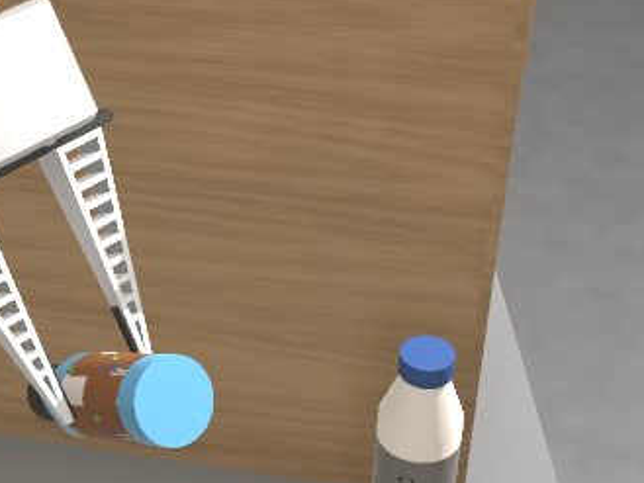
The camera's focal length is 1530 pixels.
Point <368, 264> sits 851 millimetres from the camera.
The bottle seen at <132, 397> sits 682 millimetres from the camera.
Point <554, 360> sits 2080 millimetres from the camera.
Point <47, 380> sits 718 millimetres from the camera.
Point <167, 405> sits 690 millimetres from the camera.
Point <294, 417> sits 927 millimetres from the camera.
